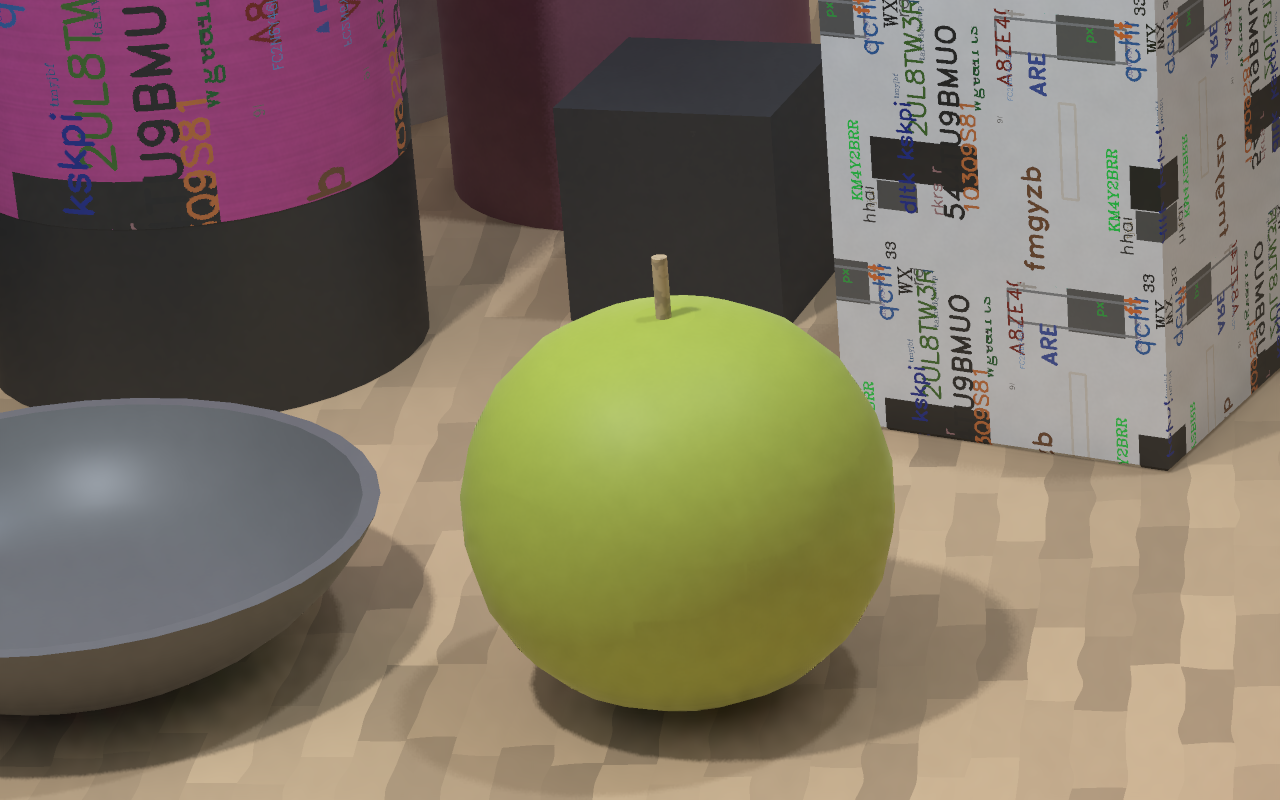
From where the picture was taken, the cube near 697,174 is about 34 in away.
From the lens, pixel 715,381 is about 28 in away.
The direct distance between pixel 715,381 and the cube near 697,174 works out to 7 in.
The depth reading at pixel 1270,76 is 32 in.
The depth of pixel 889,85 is 32 in.
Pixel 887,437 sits 33 in from the camera.
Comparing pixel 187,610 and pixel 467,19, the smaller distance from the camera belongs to pixel 187,610.
